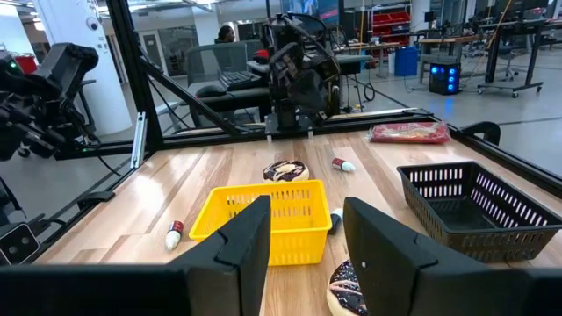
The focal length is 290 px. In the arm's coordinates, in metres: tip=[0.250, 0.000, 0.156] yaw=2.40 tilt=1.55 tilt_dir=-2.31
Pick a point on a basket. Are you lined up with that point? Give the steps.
Basket: at (297, 246)
Going straight down, the gripper lands: below the picture
Gap right in the picture ≈ -0.008 m
Gap up in the picture ≈ 0.149 m
Picture right, in the arm's axes = (cos(yaw), sin(yaw)) = (cos(2.40), sin(2.40)) = (-0.737, 0.675)
Picture up, in the arm's axes = (-sin(yaw), cos(yaw)) = (-0.675, -0.737)
Move = gap right * picture right + gap up * picture up = -0.008 * (-0.737, 0.675) + 0.149 * (-0.675, -0.737) = (-0.095, -0.115) m
Goal = tip + move = (0.250, 0.000) + (-0.095, -0.115) = (0.155, -0.115) m
Length of the move = sqrt((-0.095)^2 + (-0.115)^2) = 0.149 m
Lined up (within 0.02 m)? 0.149 >= 0.02, so no
